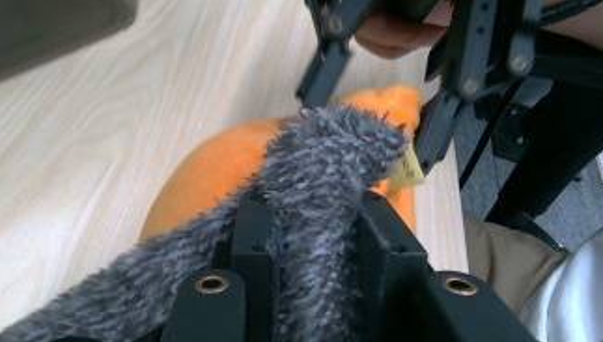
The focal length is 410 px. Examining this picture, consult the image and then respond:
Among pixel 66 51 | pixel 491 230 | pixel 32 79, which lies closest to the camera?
pixel 32 79

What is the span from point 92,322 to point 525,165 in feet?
1.723

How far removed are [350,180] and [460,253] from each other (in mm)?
190

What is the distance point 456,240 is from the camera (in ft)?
0.880

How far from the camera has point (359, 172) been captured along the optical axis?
10.6 centimetres

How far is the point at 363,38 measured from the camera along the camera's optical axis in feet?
0.770

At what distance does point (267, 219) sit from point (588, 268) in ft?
1.197

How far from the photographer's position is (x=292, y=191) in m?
0.100

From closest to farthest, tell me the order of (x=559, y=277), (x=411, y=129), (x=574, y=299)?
(x=411, y=129) < (x=574, y=299) < (x=559, y=277)

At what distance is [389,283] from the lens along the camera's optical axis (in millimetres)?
76

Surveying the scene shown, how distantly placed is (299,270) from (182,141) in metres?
0.197

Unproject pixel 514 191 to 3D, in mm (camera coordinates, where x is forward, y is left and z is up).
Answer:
(529, -268, -27)

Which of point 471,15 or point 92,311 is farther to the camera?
point 471,15

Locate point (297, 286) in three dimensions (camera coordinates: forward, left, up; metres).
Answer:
(0.085, 0.001, -0.025)

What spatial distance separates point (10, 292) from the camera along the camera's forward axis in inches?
7.19

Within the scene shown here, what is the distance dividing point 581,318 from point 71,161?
379mm

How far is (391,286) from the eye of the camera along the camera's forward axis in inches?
3.01

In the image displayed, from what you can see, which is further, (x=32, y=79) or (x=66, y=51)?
(x=66, y=51)

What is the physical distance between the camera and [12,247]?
19.6 centimetres

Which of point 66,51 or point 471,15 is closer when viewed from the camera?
point 471,15

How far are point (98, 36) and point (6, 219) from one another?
16.3cm

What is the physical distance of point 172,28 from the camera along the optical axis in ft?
1.084

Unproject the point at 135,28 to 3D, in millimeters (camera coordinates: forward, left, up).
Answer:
(320, 133, 113)
